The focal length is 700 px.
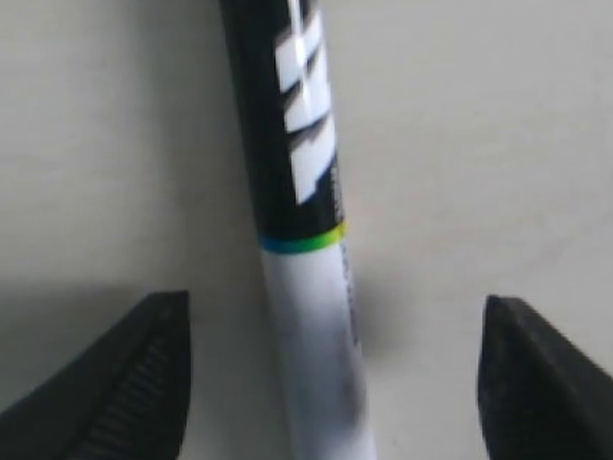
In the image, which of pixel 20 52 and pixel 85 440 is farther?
pixel 20 52

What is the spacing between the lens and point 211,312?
0.130 meters

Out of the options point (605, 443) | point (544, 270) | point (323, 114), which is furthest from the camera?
point (544, 270)

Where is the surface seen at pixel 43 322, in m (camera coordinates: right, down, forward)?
(-0.046, 0.016, 0.129)

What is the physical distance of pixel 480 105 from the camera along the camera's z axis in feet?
0.380

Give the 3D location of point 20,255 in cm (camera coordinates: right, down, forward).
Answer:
(-4.8, 0.4, 12.3)

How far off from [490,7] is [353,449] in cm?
7.9

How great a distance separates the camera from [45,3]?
0.106 metres

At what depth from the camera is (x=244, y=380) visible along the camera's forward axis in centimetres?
13.6

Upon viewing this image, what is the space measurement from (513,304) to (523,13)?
46mm

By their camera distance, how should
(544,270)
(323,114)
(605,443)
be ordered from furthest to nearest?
(544,270) > (323,114) > (605,443)

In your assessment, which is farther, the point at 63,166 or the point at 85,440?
the point at 63,166

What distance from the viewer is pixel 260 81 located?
0.102 m

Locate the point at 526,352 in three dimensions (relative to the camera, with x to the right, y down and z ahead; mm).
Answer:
(30, 17, 98)

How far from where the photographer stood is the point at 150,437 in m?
0.101

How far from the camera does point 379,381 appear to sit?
0.138m

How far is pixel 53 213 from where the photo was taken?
12.0 centimetres

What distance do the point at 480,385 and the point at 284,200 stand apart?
47mm

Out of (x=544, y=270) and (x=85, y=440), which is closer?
(x=85, y=440)

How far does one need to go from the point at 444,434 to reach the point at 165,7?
96 millimetres

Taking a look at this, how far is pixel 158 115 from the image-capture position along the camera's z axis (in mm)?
114

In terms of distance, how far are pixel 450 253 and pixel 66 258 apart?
0.067 meters
